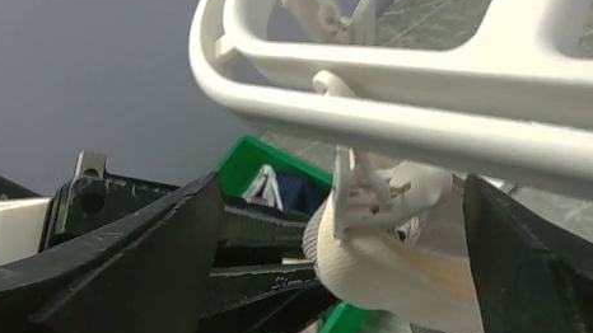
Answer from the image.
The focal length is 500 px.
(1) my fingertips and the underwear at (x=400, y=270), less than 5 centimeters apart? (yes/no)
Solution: yes
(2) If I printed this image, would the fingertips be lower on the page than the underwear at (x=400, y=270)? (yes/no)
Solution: no
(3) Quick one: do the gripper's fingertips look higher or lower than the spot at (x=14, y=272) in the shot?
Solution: higher
